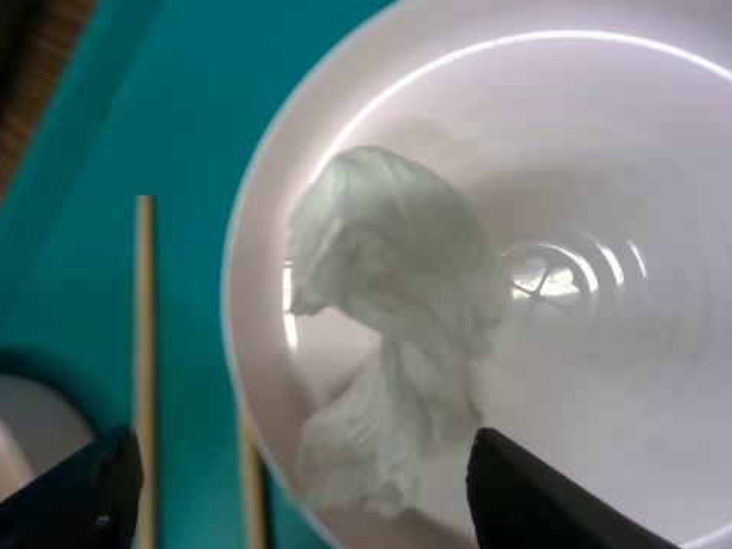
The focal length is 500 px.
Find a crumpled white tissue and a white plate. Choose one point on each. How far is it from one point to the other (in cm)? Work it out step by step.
Crumpled white tissue: pixel (391, 305), depth ≈ 15.5 cm
White plate: pixel (626, 229), depth ≈ 14.3 cm
Difference across the image ≈ 7.1 cm
Depth difference = 15.5 - 14.3 = 1.2 cm
Straight-line distance = √(difference across the image² + depth difference²) = √(7.1² + 1.2²) = 7.2 cm
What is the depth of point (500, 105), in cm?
15.2
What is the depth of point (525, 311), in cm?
15.0
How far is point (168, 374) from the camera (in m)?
0.190
